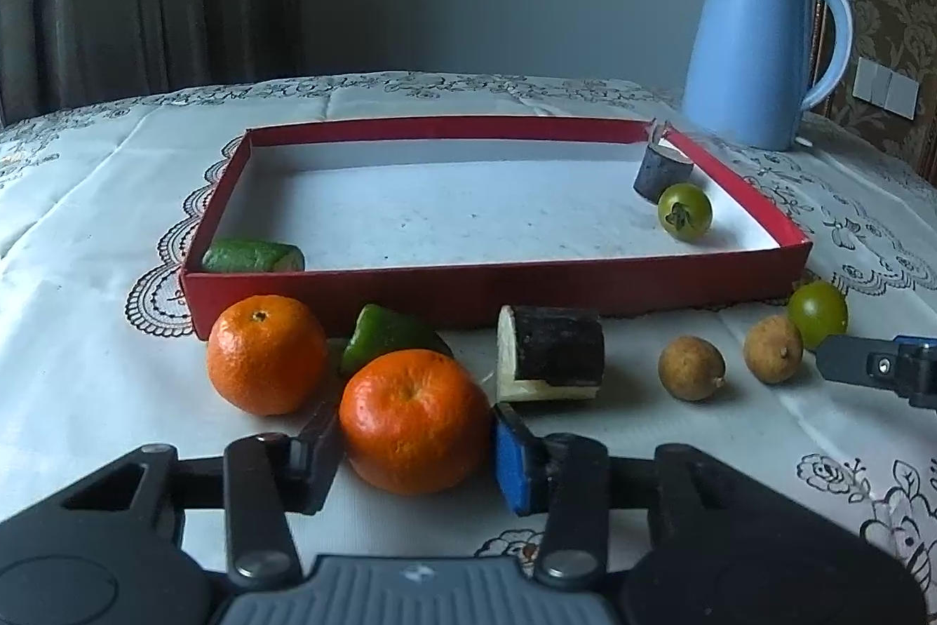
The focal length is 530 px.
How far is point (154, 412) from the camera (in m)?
0.17
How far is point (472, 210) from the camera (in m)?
0.30
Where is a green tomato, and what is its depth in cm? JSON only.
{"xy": [684, 204], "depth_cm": 26.9}
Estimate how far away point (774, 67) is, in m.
0.43
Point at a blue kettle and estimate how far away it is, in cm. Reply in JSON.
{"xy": [750, 90], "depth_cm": 45.7}
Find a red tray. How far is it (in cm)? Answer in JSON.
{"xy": [446, 220], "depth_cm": 29.0}
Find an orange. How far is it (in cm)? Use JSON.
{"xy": [415, 419], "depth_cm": 13.1}
